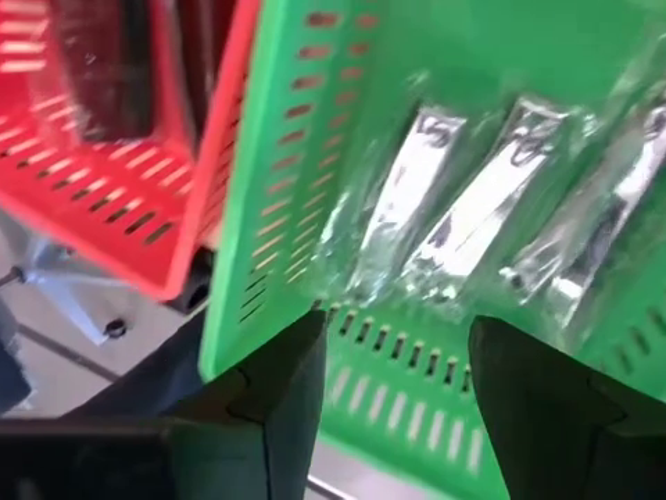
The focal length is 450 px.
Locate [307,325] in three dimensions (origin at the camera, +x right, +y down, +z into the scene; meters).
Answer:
(-0.005, 0.016, 0.094)

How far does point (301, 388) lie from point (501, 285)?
0.092m

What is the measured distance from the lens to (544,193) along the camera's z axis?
133 mm

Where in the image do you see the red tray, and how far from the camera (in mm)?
[43,168], 154 mm

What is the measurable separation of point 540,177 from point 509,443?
0.269 ft

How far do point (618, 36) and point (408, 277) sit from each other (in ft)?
0.305

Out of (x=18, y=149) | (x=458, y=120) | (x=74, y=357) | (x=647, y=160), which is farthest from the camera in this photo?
(x=74, y=357)

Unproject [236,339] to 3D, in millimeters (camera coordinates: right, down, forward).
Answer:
(-31, 29, 146)

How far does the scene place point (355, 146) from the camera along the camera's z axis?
15.2 centimetres

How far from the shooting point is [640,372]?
10.7 cm

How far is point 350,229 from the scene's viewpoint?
0.164 meters

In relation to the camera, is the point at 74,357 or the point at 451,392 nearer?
the point at 451,392

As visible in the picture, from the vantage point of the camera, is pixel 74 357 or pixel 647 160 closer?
pixel 647 160

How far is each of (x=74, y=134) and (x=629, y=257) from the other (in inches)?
7.33

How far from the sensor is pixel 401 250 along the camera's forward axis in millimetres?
156

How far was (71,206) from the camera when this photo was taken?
0.146 m

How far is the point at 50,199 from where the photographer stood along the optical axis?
14.6cm

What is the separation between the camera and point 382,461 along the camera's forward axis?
13.5cm
